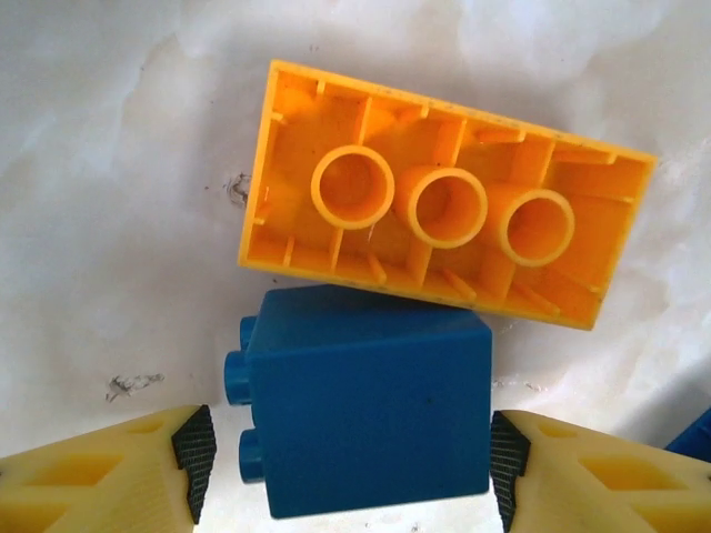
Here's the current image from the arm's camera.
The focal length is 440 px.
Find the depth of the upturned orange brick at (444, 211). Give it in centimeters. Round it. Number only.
9
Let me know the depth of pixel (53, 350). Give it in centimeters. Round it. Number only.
10
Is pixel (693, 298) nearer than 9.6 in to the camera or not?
Yes.
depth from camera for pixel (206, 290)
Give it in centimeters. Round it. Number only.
9
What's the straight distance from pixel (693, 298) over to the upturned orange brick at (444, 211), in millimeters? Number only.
69
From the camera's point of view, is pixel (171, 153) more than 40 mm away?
Yes.
